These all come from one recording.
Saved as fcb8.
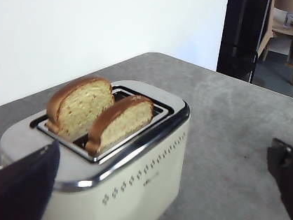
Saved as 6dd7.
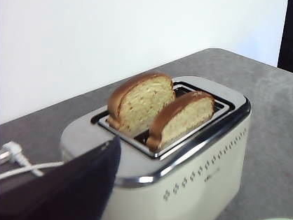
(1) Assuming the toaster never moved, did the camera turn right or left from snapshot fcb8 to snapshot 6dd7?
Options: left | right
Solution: left
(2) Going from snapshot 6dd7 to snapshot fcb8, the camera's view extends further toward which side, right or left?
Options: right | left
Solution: right
